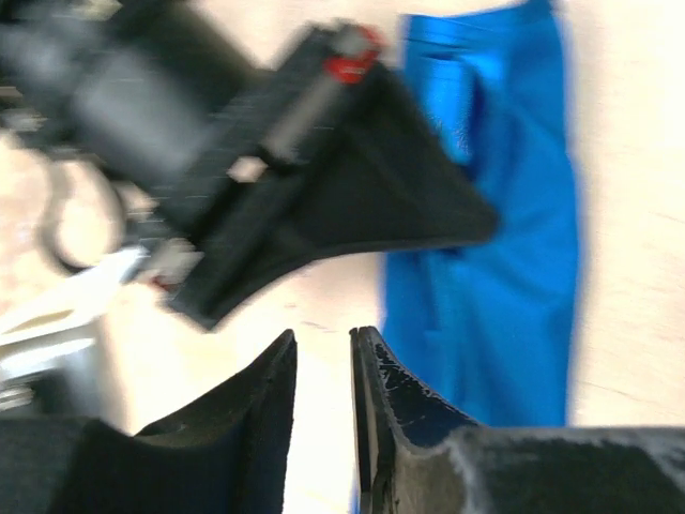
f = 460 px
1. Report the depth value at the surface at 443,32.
roughly 175 millimetres
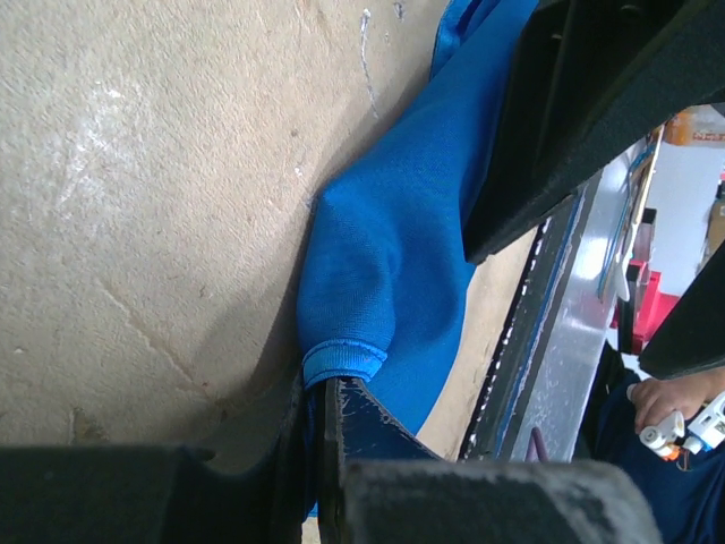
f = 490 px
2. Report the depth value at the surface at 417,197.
roughly 142 millimetres
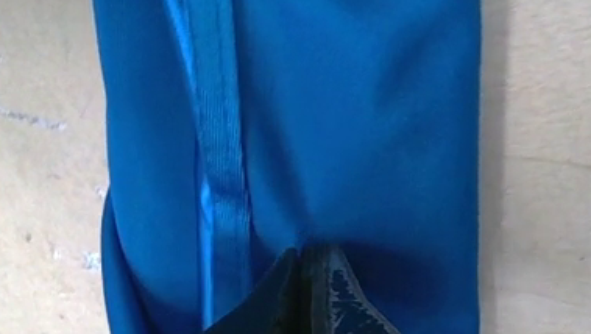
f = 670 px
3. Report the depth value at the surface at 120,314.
roughly 171 millimetres
